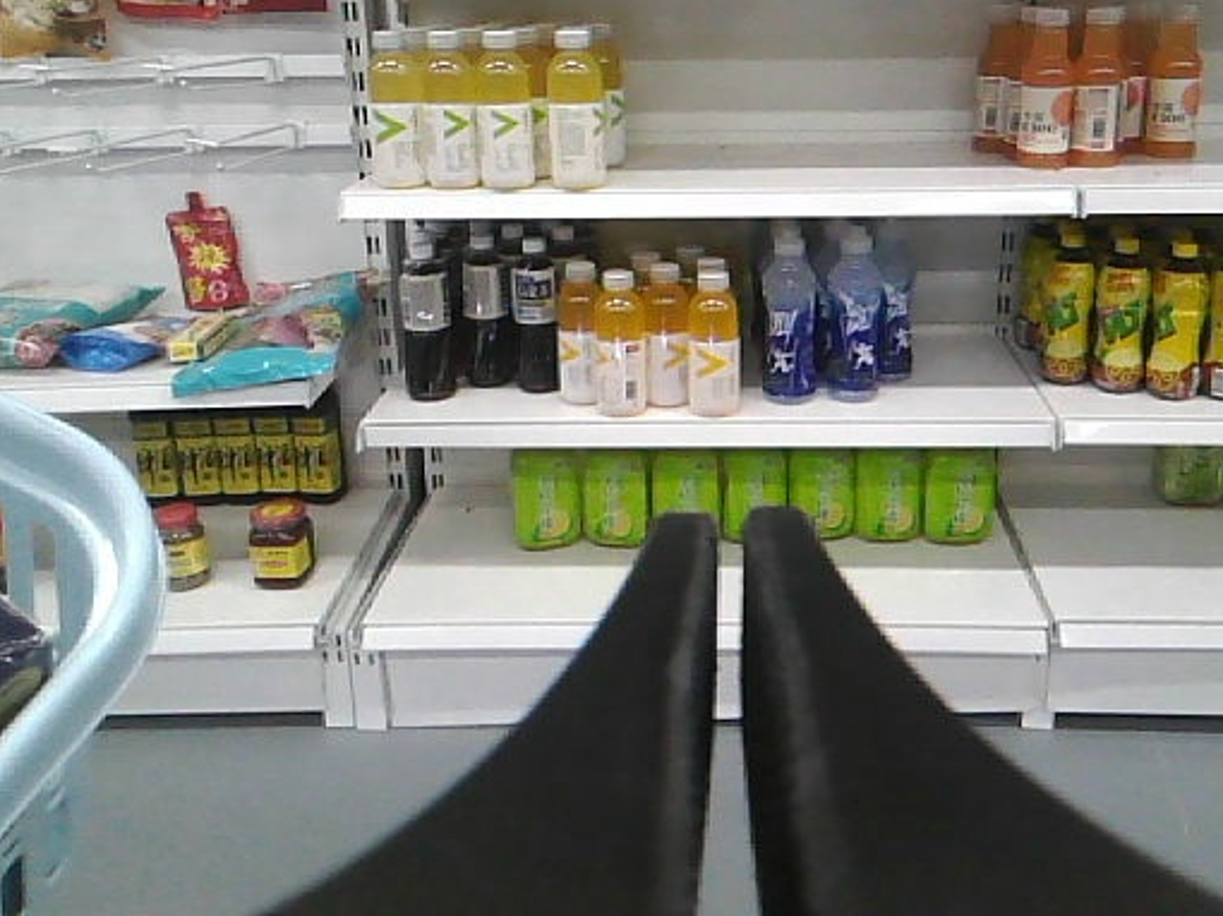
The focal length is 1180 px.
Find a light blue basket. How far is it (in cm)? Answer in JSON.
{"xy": [56, 483], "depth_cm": 29.7}
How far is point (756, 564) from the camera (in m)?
0.104
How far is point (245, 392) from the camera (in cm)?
150.2
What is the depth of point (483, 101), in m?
1.403
